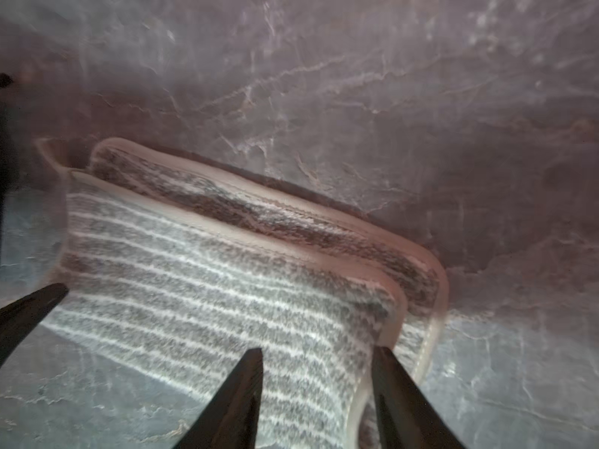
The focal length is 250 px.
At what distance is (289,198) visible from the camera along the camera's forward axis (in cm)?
15.0

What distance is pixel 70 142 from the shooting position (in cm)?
20.3

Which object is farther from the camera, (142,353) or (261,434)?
(142,353)

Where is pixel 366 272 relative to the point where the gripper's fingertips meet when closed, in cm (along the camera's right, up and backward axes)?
(3.1, 2.5, -4.3)

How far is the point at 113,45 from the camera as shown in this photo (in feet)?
0.600

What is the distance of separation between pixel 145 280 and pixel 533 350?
23.6cm

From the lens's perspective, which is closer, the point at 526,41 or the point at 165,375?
the point at 526,41

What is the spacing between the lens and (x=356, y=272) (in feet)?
0.459

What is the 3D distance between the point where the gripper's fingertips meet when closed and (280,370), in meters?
0.075

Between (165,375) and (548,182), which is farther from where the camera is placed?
(165,375)

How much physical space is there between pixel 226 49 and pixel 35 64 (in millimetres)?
172

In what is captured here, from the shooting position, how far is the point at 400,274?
0.133m

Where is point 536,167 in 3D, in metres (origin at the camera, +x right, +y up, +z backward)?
(0.112, 0.025, -0.111)

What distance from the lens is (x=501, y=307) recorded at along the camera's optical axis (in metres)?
0.121

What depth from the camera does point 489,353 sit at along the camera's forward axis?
12.4 cm

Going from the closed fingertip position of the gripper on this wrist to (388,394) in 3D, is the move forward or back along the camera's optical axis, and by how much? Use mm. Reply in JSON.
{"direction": "back", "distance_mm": 23}

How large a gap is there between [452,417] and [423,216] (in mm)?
102

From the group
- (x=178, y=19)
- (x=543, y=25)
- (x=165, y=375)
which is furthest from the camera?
(x=165, y=375)

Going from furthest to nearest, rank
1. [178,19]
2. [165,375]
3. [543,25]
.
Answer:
[165,375] > [178,19] > [543,25]

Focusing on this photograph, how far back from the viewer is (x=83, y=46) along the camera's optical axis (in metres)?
0.192

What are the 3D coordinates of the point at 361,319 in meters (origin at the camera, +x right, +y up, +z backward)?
(0.036, -0.050, -0.142)

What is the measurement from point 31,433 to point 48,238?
0.175 meters

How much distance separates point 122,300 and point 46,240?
89mm

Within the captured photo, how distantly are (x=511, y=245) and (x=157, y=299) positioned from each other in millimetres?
218

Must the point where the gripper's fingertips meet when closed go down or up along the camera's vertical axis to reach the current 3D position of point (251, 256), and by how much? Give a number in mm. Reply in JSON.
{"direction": "up", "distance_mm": 31}

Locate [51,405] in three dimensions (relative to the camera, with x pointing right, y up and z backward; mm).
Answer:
(-217, -148, -236)

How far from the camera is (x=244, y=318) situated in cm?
16.3
